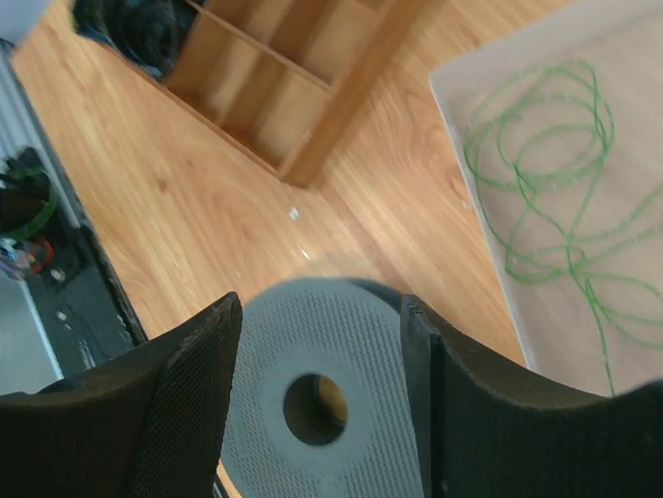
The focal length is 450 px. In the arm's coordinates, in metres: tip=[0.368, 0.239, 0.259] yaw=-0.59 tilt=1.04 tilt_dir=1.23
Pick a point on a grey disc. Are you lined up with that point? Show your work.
Grey disc: at (320, 327)
Spot straight below the gripper: (443, 303)
Offset right in the image: about -0.082 m
Offset up in the image: about -0.018 m
Image right, in the arm's axes = (cos(yaw), sin(yaw)) = (cos(-0.59), sin(-0.59)) = (0.831, -0.556)
Image up, in the arm's axes = (-sin(yaw), cos(yaw)) = (0.556, 0.831)
Move = offset right * image right + offset up * image up = -0.082 * (0.831, -0.556) + (-0.018) * (0.556, 0.831) = (-0.078, 0.031) m
Goal = tip + move = (0.368, 0.239) + (-0.078, 0.031) = (0.290, 0.270) m
Length of the move = sqrt((-0.078)^2 + 0.031^2) = 0.084 m
Lined up (within 0.02 m)? 0.084 >= 0.02, so no
